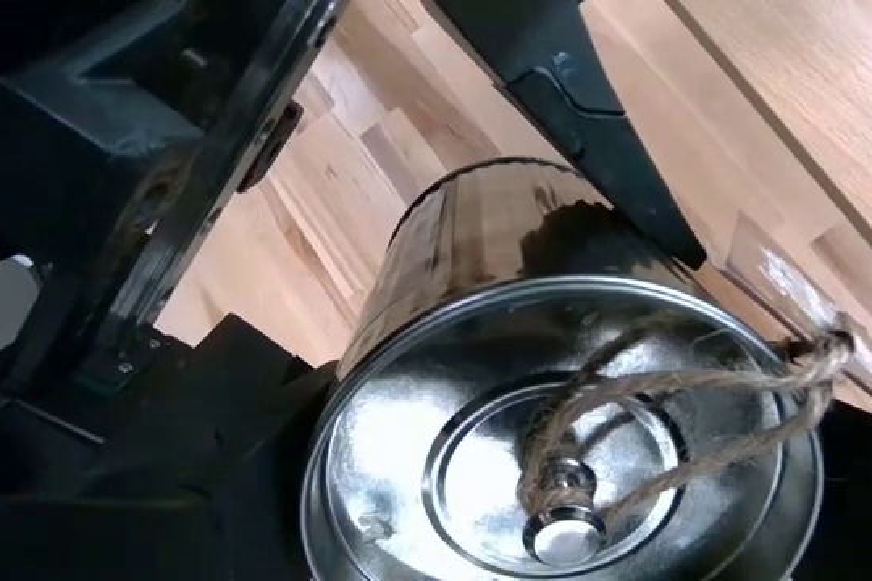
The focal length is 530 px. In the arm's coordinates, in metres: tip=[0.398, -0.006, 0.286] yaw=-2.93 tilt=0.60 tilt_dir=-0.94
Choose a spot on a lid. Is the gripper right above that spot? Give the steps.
Lid: at (414, 514)
Spot straight below the gripper: (547, 380)
Gap right in the picture ≈ -0.016 m
Gap up in the picture ≈ -0.021 m
Picture right, in the arm's axes = (cos(yaw), sin(yaw)) = (cos(-2.93), sin(-2.93)) = (-0.978, -0.210)
Picture up, in the arm's axes = (-sin(yaw), cos(yaw)) = (0.210, -0.978)
Move = gap right × picture right + gap up × picture up = -0.016 × (-0.978, -0.210) + (-0.021) × (0.210, -0.978) = (0.011, 0.024) m
Target = tip + move = (0.398, -0.006) + (0.011, 0.024) = (0.409, 0.018) m
Distance to move = √(0.011² + 0.024²) = 0.026 m
Lined up (within 0.02 m)? 0.026 ≥ 0.02, so no
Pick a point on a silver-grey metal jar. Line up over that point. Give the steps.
Silver-grey metal jar: at (522, 275)
Spot straight below the gripper: (547, 380)
Gap right in the picture ≈ 0.004 m
Gap up in the picture ≈ 0.013 m
Picture right, in the arm's axes = (cos(yaw), sin(yaw)) = (cos(-2.93), sin(-2.93)) = (-0.978, -0.210)
Picture up, in the arm's axes = (-sin(yaw), cos(yaw)) = (0.210, -0.978)
Move = gap right × picture right + gap up × picture up = 0.004 × (-0.978, -0.210) + 0.013 × (0.210, -0.978) = (-0.001, -0.014) m
Target = tip + move = (0.398, -0.006) + (-0.001, -0.014) = (0.397, -0.020) m
Distance to move = √((-0.001)² + (-0.014)²) = 0.014 m
Lined up before the move (within 0.02 m)? 0.014 < 0.02, so yes
